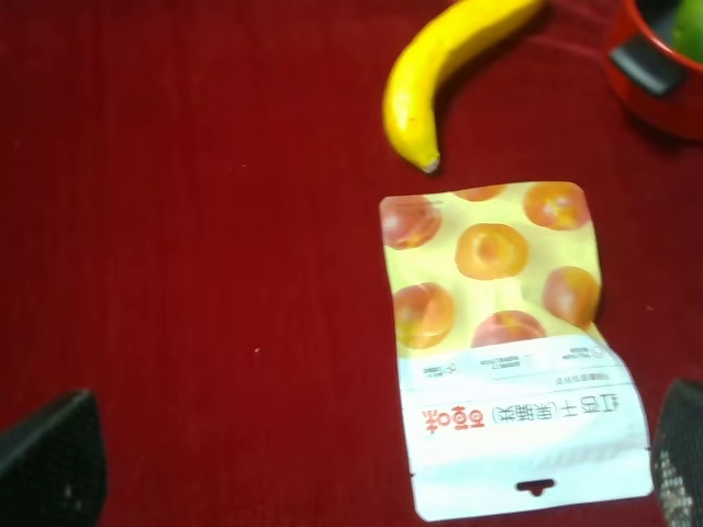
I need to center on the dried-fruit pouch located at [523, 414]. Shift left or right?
right

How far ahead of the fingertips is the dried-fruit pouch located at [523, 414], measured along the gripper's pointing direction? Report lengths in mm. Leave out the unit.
215

